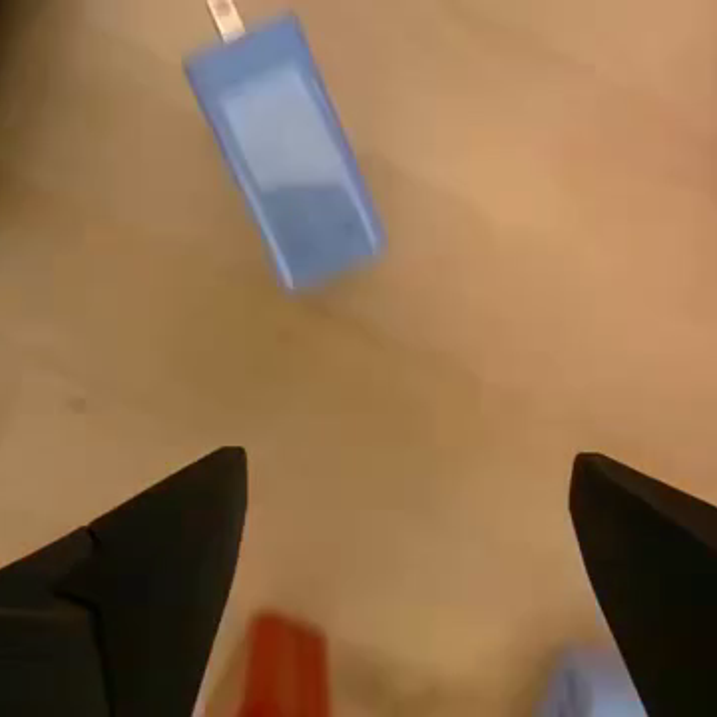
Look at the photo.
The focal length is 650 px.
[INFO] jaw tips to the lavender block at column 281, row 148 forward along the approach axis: 49 millimetres.
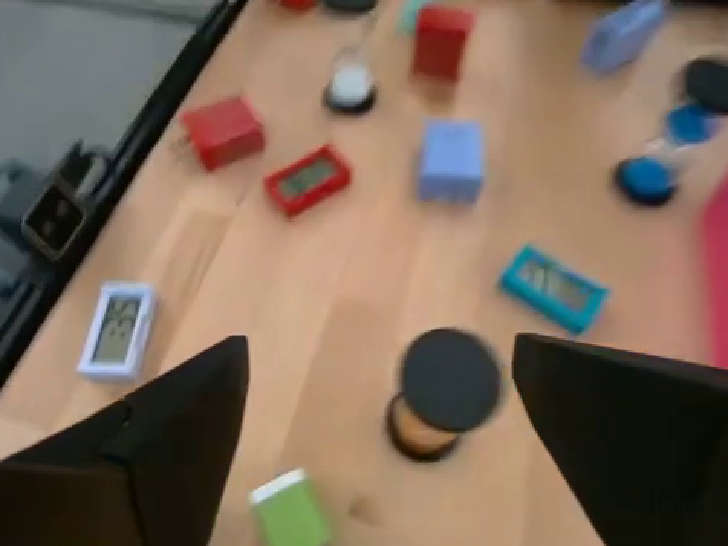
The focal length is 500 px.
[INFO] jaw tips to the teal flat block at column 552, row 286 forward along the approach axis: 217 millimetres.
